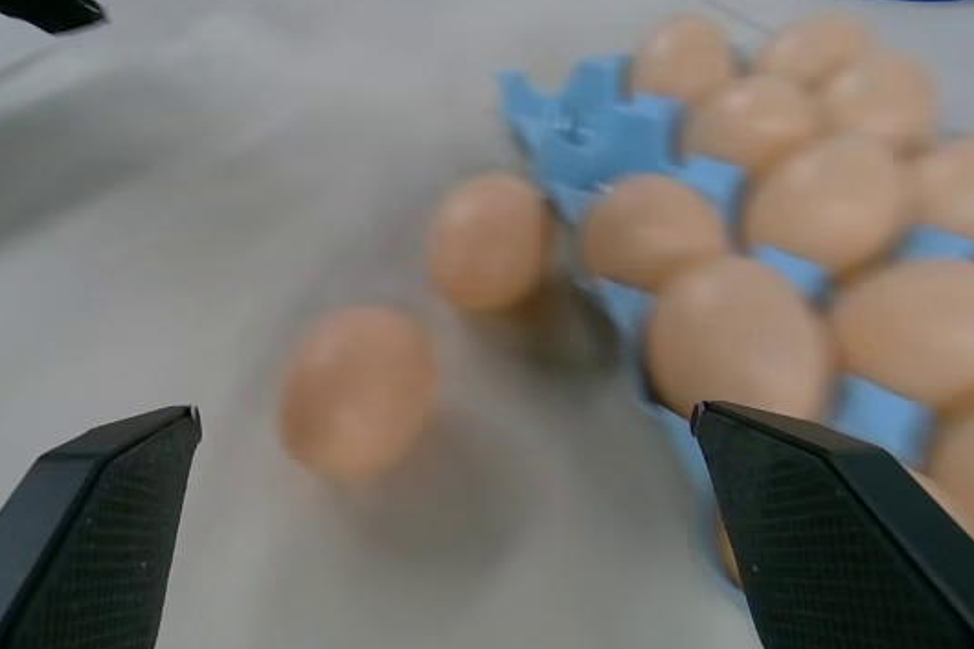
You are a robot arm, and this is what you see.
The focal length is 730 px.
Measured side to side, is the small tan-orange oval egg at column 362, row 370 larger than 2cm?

Yes.

